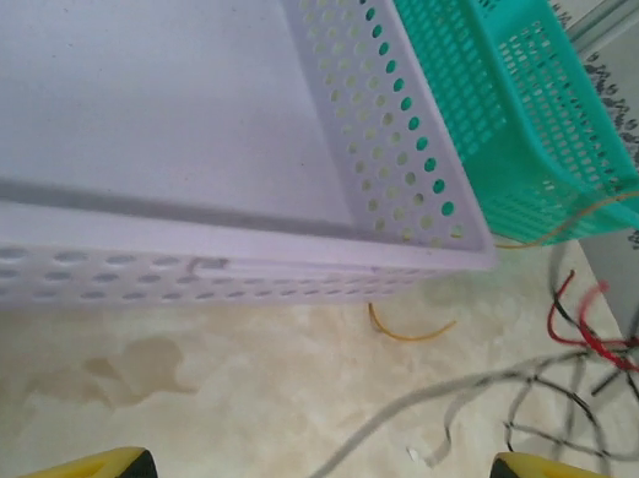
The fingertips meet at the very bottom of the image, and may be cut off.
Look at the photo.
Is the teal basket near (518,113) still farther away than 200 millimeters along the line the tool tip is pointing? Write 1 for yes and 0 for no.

1

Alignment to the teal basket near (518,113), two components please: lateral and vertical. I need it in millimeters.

Right 125 millimeters, up 44 millimeters.

